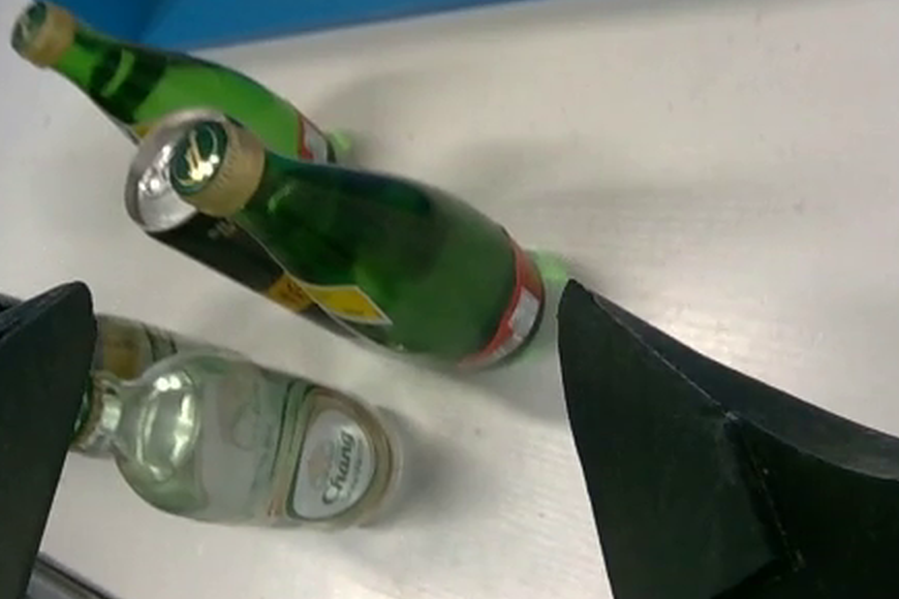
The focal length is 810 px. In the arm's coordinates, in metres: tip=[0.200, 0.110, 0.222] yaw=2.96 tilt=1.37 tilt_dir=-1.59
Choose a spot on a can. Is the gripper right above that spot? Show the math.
Can: pixel (218, 244)
Where the gripper would land: (704, 446)
Error right in the image ≈ -0.133 m
Error up in the image ≈ 0.073 m
Image right, in the arm's axes = (cos(yaw), sin(yaw)) = (cos(2.96), sin(2.96)) = (-0.984, 0.181)
Image up, in the arm's axes = (-sin(yaw), cos(yaw)) = (-0.181, -0.984)
Move = error right * image right + error up * image up = -0.133 * (-0.984, 0.181) + 0.073 * (-0.181, -0.984) = (0.118, -0.096) m
New position = tip + move = (0.200, 0.110) + (0.118, -0.096) = (0.318, 0.014) m
Distance to move = sqrt(0.118^2 + (-0.096)^2) = 0.152 m
Lined up (within 0.02 m)? 0.152 >= 0.02, so no
